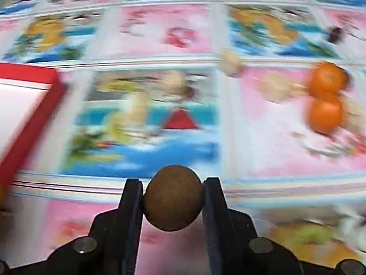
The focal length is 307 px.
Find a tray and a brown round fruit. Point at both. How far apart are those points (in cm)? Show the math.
Tray: pixel (24, 127), depth ≈ 21.7 cm
Brown round fruit: pixel (174, 205), depth ≈ 10.9 cm
Difference across the image ≈ 11.5 cm
Depth difference = 21.7 - 10.9 = 10.8 cm
Distance = √(difference across the image² + depth difference²) = √(11.5² + 10.8²) = 15.8 cm
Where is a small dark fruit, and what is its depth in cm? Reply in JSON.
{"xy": [336, 35], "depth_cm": 30.6}
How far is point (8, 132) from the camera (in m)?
0.24
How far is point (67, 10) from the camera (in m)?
0.42
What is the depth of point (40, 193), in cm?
20.2
